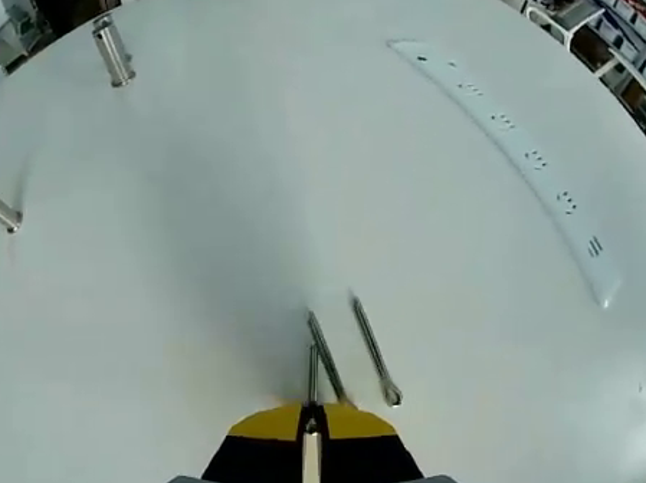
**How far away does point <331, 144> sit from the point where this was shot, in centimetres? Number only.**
17.9

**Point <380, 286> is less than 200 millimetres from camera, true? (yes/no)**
yes

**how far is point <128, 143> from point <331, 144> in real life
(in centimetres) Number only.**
13.8

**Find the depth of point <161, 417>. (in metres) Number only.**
0.106

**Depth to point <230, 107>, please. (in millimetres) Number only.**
190

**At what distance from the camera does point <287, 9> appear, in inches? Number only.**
11.0

